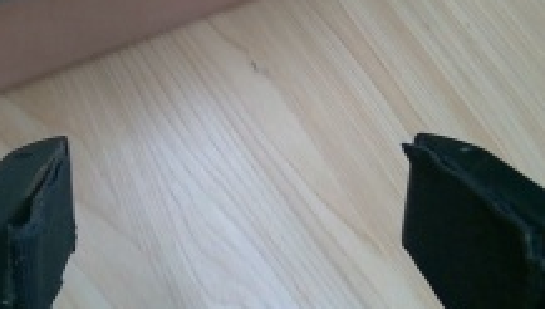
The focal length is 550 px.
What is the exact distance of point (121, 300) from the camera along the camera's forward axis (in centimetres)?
20.4

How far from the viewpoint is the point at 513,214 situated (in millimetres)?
76

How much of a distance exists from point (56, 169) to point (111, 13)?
13.7 cm

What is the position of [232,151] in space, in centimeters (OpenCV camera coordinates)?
(-1.9, -0.1, 24.8)

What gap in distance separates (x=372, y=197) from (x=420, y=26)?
0.389 feet

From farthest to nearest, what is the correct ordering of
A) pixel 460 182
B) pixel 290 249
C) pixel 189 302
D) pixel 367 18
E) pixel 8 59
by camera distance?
pixel 367 18, pixel 290 249, pixel 189 302, pixel 8 59, pixel 460 182

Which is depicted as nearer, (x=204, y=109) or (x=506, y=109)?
(x=204, y=109)

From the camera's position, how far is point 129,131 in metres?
0.23

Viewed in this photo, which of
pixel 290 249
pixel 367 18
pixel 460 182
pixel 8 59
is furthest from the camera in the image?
pixel 367 18

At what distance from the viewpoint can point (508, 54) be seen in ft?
1.15

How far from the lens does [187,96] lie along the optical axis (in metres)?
0.25

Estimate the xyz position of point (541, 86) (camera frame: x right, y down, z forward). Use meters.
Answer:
(0.159, -0.041, 0.350)

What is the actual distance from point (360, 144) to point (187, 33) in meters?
0.10

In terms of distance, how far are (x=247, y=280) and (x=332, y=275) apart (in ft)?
0.13

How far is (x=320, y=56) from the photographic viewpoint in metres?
0.29

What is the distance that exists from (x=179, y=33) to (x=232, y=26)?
2.9cm

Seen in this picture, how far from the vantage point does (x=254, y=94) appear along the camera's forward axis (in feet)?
0.87

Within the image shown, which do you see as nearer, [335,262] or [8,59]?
[8,59]

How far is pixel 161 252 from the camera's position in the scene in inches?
8.57

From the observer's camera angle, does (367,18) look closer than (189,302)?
No

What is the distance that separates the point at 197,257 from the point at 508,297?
16.1 cm

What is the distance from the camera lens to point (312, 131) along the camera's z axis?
270 mm

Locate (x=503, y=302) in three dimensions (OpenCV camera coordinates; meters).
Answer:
(0.030, 0.019, 0.077)
